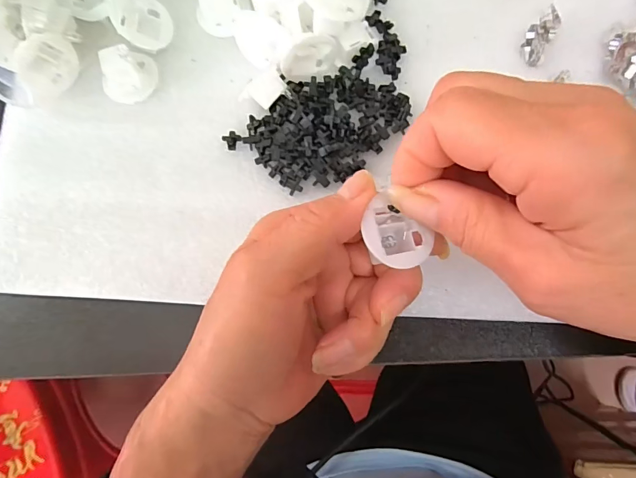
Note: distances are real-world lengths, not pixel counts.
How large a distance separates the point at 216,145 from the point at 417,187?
0.14 meters

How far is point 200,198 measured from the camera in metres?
0.24

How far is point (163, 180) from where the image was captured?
0.830ft

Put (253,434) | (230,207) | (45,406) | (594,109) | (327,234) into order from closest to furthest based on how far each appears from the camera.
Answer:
(594,109) < (327,234) < (253,434) < (230,207) < (45,406)

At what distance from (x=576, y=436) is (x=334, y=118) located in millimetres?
611

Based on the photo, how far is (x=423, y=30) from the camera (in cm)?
25.9

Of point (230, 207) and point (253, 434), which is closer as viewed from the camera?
point (253, 434)

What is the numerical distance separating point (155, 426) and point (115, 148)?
166mm

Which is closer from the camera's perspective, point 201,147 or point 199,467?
point 199,467

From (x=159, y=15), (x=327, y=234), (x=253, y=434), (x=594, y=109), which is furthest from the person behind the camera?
(x=159, y=15)

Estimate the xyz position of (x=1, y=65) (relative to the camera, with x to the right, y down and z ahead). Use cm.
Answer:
(-17.0, -9.2, 25.1)

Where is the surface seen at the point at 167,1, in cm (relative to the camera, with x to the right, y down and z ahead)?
(-9.2, -14.7, 28.3)

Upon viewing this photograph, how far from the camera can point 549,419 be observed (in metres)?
0.59

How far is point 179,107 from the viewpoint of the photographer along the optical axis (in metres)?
0.26

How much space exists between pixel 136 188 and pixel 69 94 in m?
0.07

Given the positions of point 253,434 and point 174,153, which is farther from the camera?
point 174,153

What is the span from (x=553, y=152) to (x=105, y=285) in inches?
9.11

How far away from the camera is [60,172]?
0.847 ft

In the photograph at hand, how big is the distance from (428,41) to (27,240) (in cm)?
25.9

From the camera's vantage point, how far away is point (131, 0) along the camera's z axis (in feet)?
0.84

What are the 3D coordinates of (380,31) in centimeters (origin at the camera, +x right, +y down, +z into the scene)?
(3.9, -12.2, 25.6)

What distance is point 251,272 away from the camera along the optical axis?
0.508ft

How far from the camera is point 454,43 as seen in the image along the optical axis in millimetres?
255
